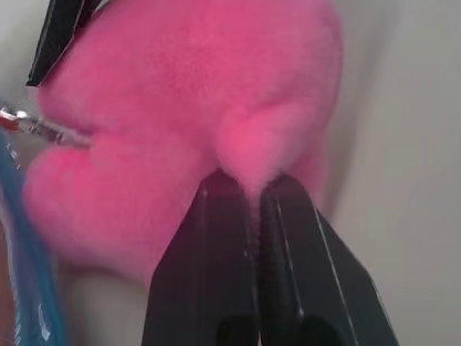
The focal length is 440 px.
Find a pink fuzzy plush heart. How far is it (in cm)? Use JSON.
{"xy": [195, 85], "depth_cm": 9.5}
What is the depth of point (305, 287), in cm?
6.2
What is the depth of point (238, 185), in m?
0.083
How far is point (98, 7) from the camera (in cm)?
13.4
